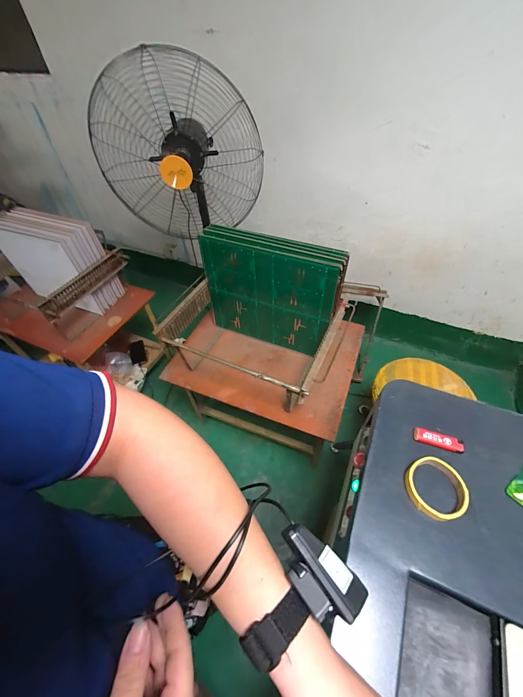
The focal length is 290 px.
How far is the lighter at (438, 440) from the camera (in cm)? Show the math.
Opposite edges: (413, 432), (464, 448)
True size ≈ 9.8 cm
Apparent size = √((464 - 413)² + (448 - 432)²) = 53 px
Distance from the camera = focal length × true size / apparent size = 290 × 9.8 / 53 = 53.6 cm
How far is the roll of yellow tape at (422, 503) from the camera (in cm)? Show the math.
Opposite edges: (405, 488), (468, 488)
True size ≈ 10.3 cm
Apparent size = 468 - 405 = 63 px
Distance from the camera = focal length × true size / apparent size = 290 × 10.3 / 63 = 47.4 cm
